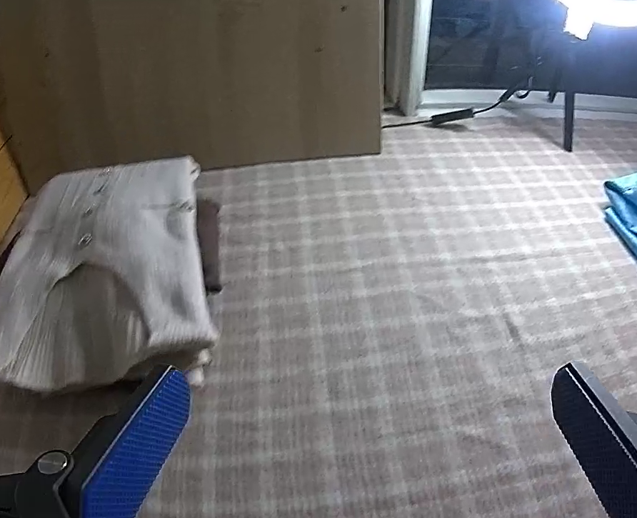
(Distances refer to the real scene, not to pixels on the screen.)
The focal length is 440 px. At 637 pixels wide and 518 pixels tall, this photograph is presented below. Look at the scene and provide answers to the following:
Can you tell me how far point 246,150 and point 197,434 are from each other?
39.0 centimetres

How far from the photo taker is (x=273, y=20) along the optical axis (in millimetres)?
497

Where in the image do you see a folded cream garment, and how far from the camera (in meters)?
[99, 268], 0.356 meters

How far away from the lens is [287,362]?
0.383 m

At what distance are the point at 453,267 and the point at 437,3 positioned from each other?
0.456 metres

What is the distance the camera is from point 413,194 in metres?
0.542

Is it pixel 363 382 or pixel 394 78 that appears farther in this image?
pixel 394 78

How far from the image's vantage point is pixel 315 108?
1.860 ft

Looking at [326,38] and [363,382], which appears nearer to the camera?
[363,382]

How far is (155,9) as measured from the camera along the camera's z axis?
18.64 inches

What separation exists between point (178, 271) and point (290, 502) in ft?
0.663

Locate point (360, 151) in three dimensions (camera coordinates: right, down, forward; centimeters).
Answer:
(5.7, -15.2, 60.5)

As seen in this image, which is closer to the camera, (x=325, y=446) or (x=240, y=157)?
(x=325, y=446)

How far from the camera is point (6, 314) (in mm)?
328

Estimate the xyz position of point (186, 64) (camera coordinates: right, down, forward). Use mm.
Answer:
(-179, -250, 519)

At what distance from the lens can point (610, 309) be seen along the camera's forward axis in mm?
392

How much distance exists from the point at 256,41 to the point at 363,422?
459 millimetres

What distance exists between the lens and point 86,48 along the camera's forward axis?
48.8 centimetres
